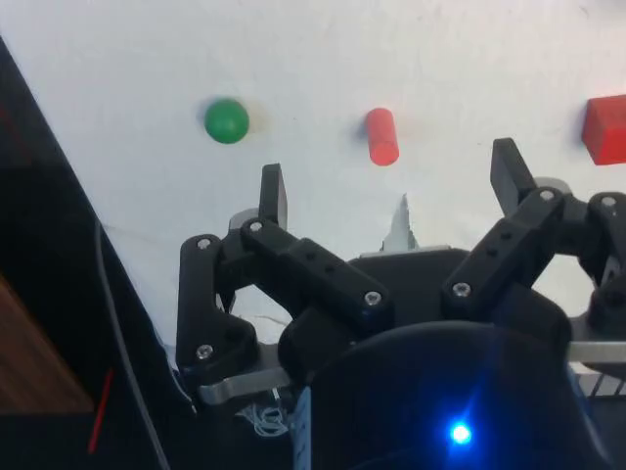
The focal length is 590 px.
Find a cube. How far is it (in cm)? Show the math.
Location: (606, 129)
Edge pixels: (603, 97), (603, 164)
Apparent span = 164 − 97 = 67 px
Real span ≈ 6.7 cm
Depth = focal length × real span ÷ apparent span = 590 × 6.7 ÷ 67 = 59.0 cm
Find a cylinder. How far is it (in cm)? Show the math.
Location: (381, 135)
Edge pixels: (368, 138), (395, 135)
Apparent span = √((395 − 368)² + (138 − 135)²) = 27 px
Real span ≈ 2.7 cm
Depth = focal length × real span ÷ apparent span = 590 × 2.7 ÷ 27 = 59.0 cm
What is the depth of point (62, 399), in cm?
113.0
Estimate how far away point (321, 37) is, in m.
0.556
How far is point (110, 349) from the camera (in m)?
1.364
